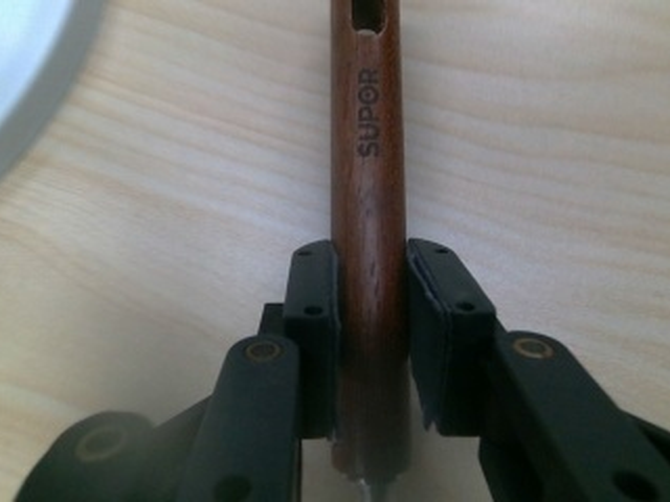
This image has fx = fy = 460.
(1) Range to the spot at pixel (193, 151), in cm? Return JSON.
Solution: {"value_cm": 12.8}
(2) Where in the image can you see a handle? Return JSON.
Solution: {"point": [367, 157]}
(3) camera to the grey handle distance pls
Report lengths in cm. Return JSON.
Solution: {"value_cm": null}
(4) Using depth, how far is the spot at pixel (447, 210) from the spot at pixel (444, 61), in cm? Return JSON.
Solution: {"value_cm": 4.5}
